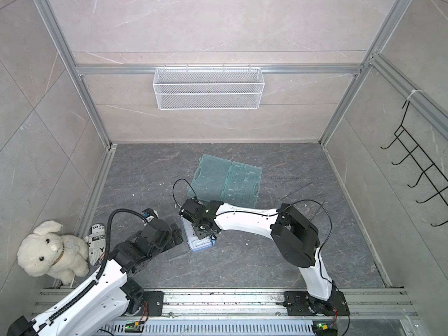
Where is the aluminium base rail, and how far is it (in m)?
(178, 304), 0.765 m
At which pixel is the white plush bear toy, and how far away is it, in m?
(68, 257), 0.762 m
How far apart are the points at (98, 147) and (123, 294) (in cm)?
80.0
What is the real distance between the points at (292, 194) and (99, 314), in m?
0.845
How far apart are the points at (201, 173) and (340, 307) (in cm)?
71.6
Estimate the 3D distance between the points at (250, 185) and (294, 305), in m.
0.488
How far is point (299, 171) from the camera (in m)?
1.113
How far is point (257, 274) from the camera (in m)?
0.812
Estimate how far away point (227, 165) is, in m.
1.134
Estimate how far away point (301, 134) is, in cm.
124.2
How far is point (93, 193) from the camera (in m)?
1.093
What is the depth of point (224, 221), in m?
0.617
